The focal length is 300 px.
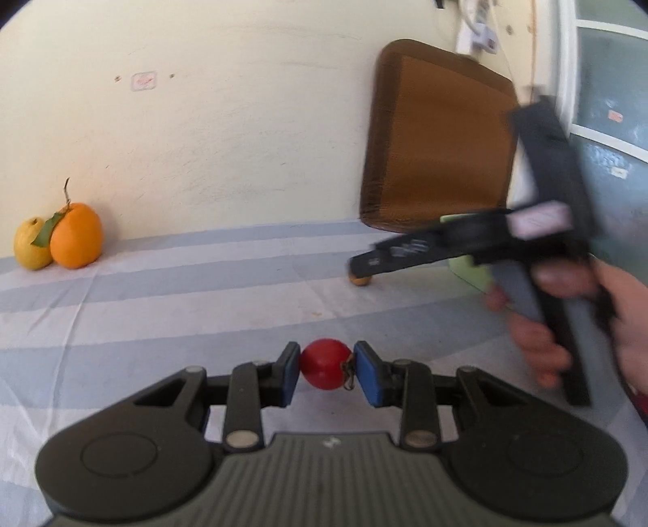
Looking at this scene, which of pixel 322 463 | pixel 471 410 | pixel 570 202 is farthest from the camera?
pixel 570 202

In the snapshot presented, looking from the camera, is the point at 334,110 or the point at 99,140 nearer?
the point at 99,140

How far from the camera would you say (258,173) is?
402mm

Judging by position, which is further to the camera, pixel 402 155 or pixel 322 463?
pixel 402 155

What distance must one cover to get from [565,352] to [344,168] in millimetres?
393

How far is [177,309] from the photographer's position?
0.742ft

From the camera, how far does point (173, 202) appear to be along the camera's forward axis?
373mm

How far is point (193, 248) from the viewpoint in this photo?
34.1cm

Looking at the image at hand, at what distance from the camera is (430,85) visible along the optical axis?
390 millimetres

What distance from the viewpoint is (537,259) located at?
0.483 feet

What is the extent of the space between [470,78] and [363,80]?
0.205 meters

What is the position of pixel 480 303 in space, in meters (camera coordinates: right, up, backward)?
(0.146, -0.024, -0.268)

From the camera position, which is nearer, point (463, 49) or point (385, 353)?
point (385, 353)

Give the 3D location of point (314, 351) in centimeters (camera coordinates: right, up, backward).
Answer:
(-0.8, -3.5, -14.2)

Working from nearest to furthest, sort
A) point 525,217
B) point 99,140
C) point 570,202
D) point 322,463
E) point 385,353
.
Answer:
1. point 322,463
2. point 570,202
3. point 525,217
4. point 385,353
5. point 99,140

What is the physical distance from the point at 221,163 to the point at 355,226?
0.219m

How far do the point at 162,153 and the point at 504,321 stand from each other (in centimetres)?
44.6

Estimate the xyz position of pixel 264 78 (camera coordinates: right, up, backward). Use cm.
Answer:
(-9.0, 26.9, -33.4)

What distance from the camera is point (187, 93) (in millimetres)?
306

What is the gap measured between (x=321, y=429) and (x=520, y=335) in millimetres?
134

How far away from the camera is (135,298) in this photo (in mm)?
232

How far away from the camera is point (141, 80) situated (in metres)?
0.270

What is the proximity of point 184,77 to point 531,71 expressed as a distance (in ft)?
2.379
